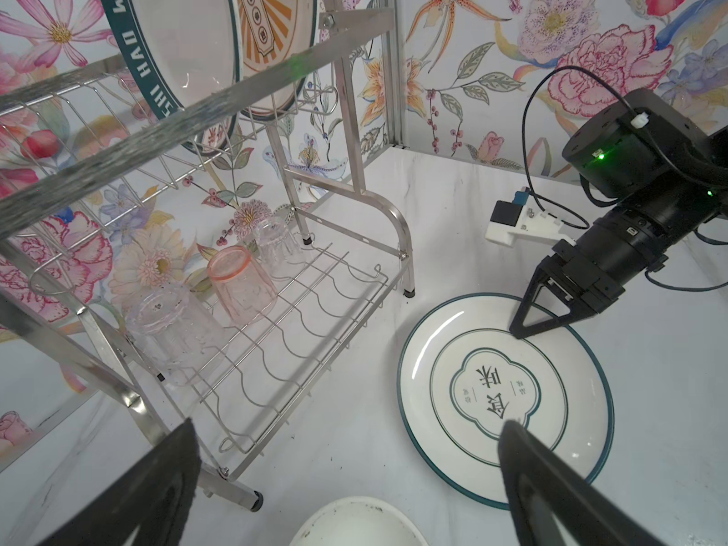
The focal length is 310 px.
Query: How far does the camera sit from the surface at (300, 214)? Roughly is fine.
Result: About 21in
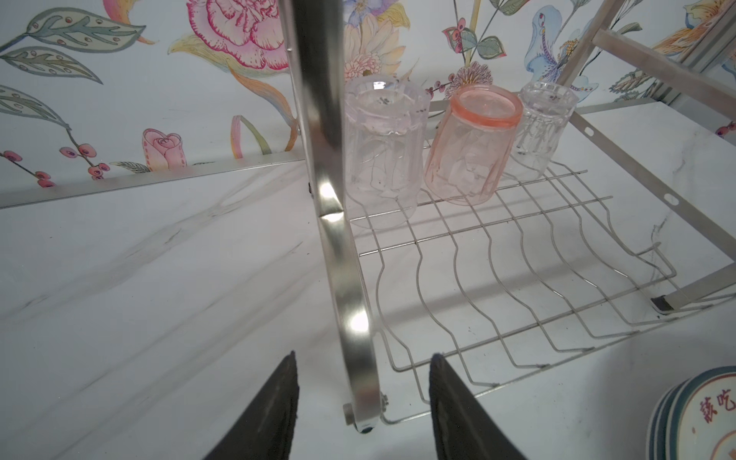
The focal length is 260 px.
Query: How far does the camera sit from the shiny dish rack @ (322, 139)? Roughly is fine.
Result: About 3in
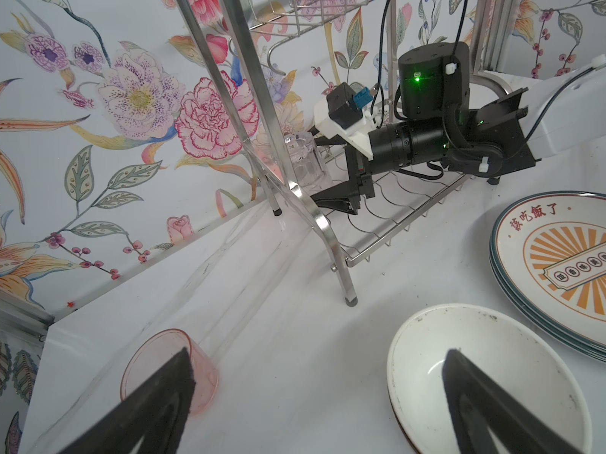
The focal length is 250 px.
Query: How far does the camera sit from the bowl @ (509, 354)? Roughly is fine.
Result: About 8in
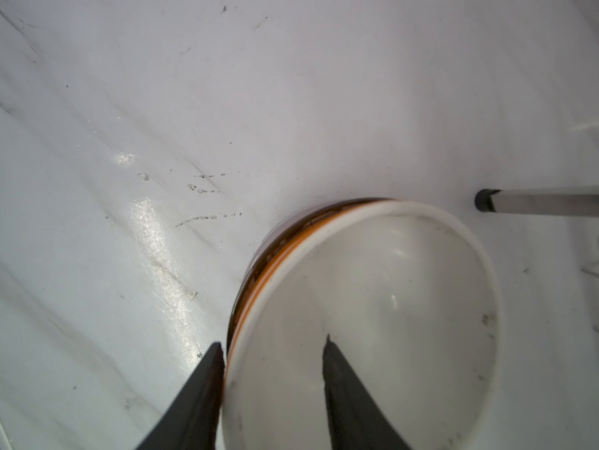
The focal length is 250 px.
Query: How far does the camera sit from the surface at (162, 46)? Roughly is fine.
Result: About 6in
